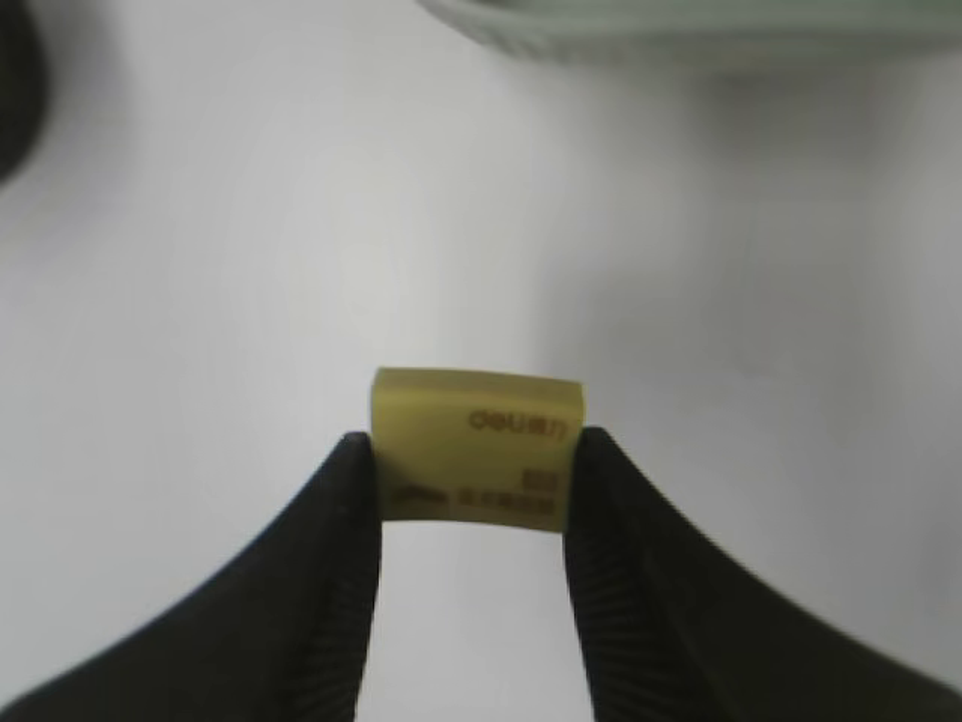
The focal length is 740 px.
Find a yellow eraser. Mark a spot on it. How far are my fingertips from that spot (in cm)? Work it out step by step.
Where the fingertips would meet: pixel (477, 488), depth ≈ 12.1 cm
Yellow eraser: pixel (472, 447), depth ≈ 10.4 cm
Ahead = object depth − fingertip depth = 10.4 − 12.1 = -1.7 cm
Right of the fingertips ≈ 0.0 cm
Down from the fingertips ≈ -0.9 cm
Straight-line distance = √(ahead² + right² + down²) = √((-1.7)² + 0.0² + (-0.9)²) = 1.9 cm
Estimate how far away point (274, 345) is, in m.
0.207
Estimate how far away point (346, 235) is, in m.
0.199
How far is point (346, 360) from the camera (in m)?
0.207
